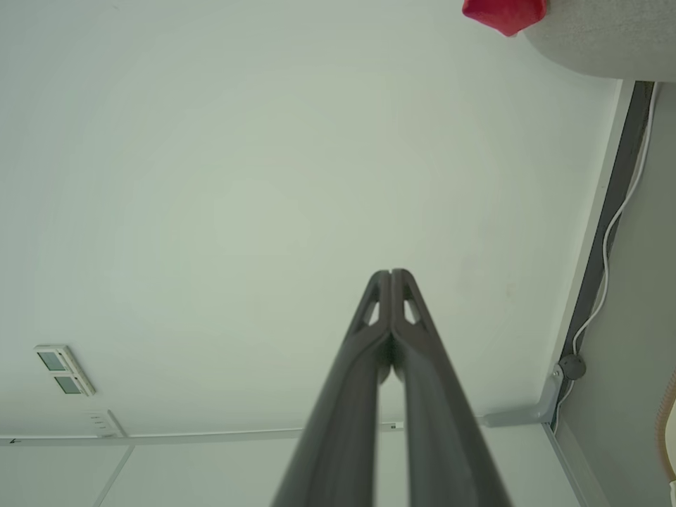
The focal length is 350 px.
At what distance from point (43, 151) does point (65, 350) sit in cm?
42.9

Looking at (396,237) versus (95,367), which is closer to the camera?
(396,237)

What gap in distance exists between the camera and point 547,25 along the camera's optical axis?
27.4cm

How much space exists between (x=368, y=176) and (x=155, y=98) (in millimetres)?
328

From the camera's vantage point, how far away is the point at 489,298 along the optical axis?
670 millimetres

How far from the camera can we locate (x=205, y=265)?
0.667 m

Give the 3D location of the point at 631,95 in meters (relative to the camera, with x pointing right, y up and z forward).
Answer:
(0.437, 0.238, 0.466)

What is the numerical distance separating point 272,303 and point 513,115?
0.535 metres

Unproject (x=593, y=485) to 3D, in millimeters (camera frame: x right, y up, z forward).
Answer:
(522, -479, 651)

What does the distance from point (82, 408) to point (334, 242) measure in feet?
2.436

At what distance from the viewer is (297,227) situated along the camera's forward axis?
0.621 metres

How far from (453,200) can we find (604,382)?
0.471 meters

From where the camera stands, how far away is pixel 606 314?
0.607m

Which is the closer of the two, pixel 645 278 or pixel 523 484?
pixel 645 278

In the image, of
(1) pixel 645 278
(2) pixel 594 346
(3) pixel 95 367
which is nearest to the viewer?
(1) pixel 645 278

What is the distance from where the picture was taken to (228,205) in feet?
1.993

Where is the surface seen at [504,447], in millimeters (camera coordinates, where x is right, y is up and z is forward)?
(373, -436, 746)

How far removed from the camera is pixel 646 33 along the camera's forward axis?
17.6cm

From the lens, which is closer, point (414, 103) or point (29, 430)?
point (414, 103)

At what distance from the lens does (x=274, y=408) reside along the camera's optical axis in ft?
2.766

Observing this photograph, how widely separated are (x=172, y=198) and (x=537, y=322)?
2.389 feet

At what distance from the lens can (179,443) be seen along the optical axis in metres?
0.889

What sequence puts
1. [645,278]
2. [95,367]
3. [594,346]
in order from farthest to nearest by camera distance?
[95,367], [594,346], [645,278]
